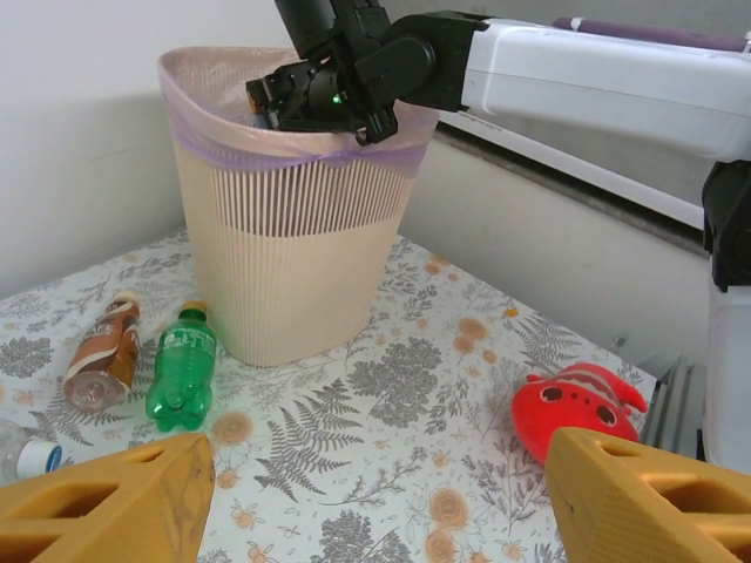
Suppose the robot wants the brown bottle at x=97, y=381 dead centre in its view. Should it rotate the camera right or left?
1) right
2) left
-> 2
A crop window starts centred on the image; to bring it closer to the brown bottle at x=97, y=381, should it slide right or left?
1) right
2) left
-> 2
